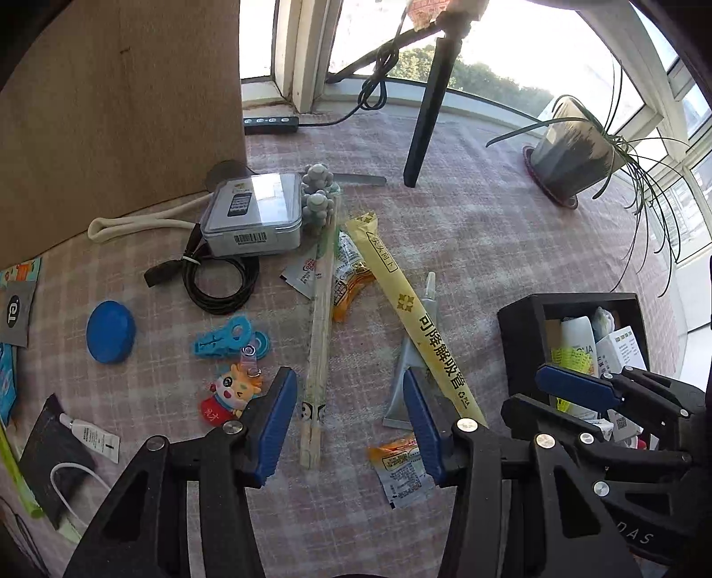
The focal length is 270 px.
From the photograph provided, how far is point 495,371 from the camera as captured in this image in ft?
0.70

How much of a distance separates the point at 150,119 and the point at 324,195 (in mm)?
155

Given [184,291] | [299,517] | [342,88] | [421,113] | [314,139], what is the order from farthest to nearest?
[342,88] → [314,139] → [421,113] → [184,291] → [299,517]

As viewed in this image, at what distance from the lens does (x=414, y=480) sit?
165mm

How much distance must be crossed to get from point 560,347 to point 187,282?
329 mm

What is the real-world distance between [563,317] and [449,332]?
144 mm

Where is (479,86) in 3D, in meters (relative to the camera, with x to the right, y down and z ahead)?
(0.213, -0.363, 0.316)

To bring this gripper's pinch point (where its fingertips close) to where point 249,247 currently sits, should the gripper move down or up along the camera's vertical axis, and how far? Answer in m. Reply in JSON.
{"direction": "up", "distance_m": 0.071}

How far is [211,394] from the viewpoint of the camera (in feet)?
0.54

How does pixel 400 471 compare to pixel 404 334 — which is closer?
pixel 400 471

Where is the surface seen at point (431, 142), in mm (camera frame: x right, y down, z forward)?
(100, -200, 293)

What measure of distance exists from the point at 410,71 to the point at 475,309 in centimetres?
35.0

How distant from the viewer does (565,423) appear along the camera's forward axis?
8.4 centimetres

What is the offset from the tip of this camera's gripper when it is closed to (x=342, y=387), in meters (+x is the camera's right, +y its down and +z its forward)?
(-0.007, 0.025, 0.055)

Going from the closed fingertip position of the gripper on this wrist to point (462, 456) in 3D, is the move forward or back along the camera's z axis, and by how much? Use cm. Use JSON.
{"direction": "back", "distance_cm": 6.3}

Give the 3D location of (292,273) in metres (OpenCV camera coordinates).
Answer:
(-0.045, -0.021, 0.201)

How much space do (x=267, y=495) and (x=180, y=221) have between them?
8.73 inches

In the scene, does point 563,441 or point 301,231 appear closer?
point 563,441

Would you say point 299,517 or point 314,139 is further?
point 314,139

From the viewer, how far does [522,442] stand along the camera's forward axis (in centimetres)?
6.8

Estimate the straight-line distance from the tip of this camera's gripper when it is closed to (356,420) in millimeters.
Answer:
69

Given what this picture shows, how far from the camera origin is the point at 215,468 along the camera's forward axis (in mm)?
57

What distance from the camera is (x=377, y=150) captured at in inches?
10.47

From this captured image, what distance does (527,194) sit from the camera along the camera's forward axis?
0.31 meters

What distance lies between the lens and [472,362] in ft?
0.69

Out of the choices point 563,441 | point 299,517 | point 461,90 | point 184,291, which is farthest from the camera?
point 461,90

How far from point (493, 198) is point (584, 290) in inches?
7.38
